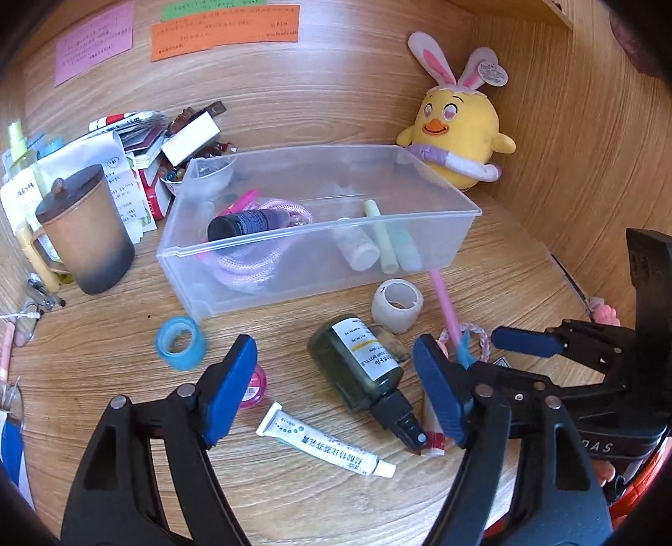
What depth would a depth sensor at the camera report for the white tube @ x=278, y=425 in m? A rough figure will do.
0.13 m
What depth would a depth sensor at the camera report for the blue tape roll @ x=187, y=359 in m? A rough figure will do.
0.15 m
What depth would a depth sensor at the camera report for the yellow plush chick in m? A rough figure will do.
0.30 m
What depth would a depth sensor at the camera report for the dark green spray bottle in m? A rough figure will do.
0.13 m
